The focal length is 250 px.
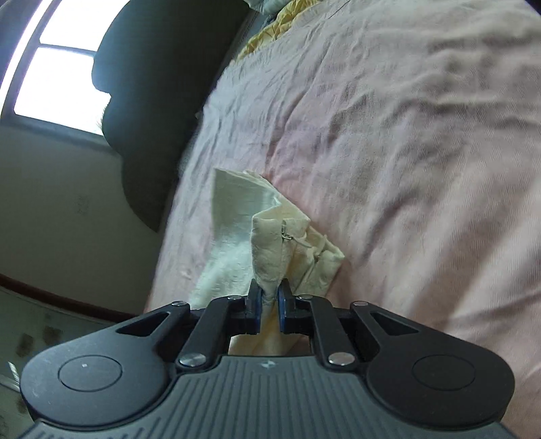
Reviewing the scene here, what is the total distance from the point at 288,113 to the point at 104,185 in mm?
1453

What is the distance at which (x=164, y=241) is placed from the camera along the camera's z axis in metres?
0.786

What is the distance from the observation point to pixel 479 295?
64 mm

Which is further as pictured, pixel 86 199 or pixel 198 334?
pixel 86 199

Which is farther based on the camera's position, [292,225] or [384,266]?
[292,225]

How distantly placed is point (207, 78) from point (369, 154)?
140.7 centimetres

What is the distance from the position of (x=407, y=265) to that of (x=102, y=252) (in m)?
1.725

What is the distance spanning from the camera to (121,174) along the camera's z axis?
1.255 metres

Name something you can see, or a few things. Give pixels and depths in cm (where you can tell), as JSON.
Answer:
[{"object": "bright window", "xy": [51, 68]}, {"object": "pants", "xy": [267, 250], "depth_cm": 12.3}, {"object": "sheet", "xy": [406, 135], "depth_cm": 10.2}, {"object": "yellow quilt", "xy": [267, 37], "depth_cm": 44.1}]

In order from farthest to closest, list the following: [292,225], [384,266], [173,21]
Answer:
[173,21]
[292,225]
[384,266]

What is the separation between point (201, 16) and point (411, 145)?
159.3 cm

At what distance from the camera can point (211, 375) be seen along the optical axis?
50mm

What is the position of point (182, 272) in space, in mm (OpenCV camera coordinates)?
(-166, 87, 455)

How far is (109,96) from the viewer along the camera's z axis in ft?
3.643

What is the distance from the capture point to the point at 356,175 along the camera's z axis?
13.1 cm

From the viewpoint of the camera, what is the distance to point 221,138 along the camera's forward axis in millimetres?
429

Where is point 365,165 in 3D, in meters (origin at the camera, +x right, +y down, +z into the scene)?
(0.051, -0.032, 0.125)

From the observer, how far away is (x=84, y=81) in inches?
39.99
